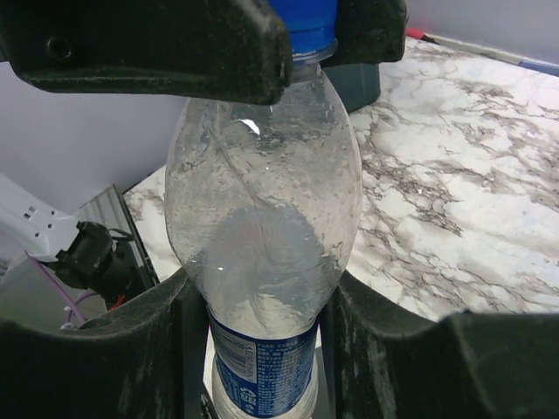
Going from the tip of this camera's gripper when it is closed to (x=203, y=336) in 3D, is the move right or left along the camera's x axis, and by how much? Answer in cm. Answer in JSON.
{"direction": "left", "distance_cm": 2.1}

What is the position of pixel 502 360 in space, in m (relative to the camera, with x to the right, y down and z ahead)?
(0.020, 0.014, 0.031)

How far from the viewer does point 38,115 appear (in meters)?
0.63

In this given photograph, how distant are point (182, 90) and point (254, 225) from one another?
0.03 metres

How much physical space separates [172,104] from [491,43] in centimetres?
64.4

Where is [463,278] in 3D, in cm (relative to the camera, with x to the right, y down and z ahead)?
(21.6, 7.9, 40.5)

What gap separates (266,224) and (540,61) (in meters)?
0.71

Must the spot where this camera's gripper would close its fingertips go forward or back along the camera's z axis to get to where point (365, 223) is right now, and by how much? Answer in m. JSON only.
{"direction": "forward", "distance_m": 0.347}

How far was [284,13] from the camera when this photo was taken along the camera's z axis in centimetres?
6.8

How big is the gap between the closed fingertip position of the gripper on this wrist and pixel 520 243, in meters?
0.39

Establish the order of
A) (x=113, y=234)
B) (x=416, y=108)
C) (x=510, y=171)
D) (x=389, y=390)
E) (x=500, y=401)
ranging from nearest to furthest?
(x=500, y=401), (x=389, y=390), (x=510, y=171), (x=416, y=108), (x=113, y=234)

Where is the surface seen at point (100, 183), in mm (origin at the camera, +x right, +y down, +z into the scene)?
(-409, -64, 766)

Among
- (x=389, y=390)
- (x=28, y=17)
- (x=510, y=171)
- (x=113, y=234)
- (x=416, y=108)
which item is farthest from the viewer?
(x=113, y=234)

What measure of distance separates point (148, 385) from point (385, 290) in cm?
39.8

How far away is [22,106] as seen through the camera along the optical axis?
1.996 ft

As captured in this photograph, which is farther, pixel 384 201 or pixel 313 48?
pixel 384 201

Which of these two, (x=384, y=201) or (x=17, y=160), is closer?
(x=384, y=201)

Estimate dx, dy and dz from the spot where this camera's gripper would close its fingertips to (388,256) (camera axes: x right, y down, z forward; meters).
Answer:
(0.147, 0.039, 0.305)

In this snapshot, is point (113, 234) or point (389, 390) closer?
point (389, 390)

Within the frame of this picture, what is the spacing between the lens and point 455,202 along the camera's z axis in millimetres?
467

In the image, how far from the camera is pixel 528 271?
385mm

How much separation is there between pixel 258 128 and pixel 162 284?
0.191 feet

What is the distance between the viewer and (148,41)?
0.06 metres

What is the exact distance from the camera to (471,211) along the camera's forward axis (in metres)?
0.45

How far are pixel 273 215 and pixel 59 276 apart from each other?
518mm

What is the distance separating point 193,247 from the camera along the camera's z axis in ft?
0.29

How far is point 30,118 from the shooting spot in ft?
2.05
